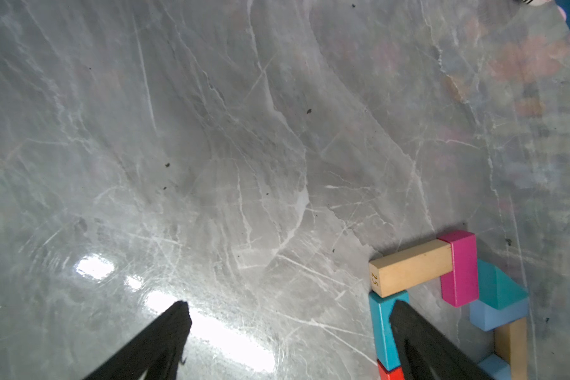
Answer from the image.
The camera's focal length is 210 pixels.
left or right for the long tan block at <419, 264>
right

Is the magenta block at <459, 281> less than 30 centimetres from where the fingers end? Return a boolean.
True

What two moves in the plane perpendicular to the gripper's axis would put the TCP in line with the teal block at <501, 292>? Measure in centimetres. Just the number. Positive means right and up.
[18.2, -7.2]

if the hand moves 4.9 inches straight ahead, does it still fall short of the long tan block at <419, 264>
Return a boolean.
False

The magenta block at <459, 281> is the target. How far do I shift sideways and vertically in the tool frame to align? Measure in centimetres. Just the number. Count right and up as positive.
[15.0, -7.0]

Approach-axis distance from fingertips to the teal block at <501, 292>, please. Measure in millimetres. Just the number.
68

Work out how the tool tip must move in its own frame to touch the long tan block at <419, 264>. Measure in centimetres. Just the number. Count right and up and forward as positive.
[10.5, -4.7, 7.3]

